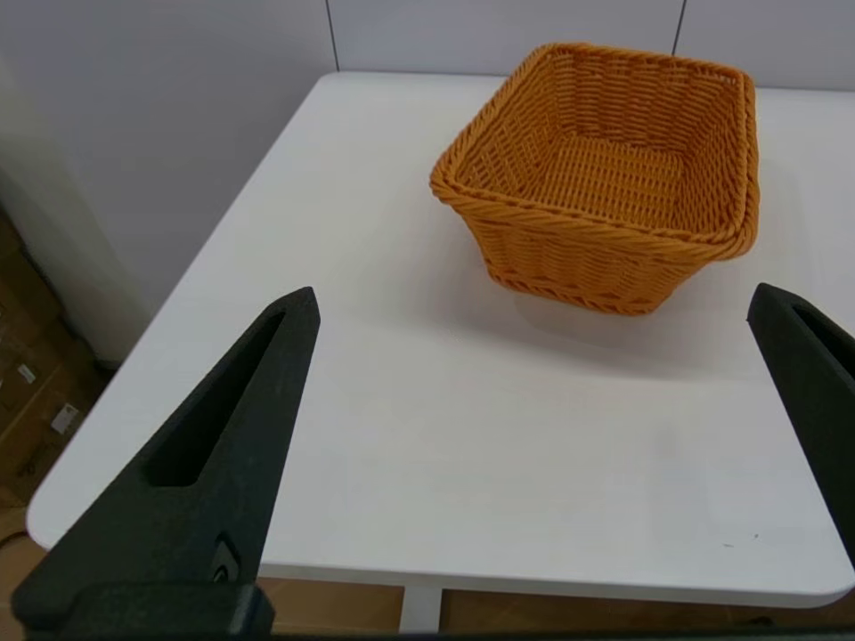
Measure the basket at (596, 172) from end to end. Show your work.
True span ≈ 20.0 cm
Edge pixels: (441, 157), (758, 200)
Span in the image = √((758 − 441)² + (200 − 157)²) = 320 px
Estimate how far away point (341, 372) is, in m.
0.36
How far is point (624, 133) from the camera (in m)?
0.56
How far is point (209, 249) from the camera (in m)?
0.44
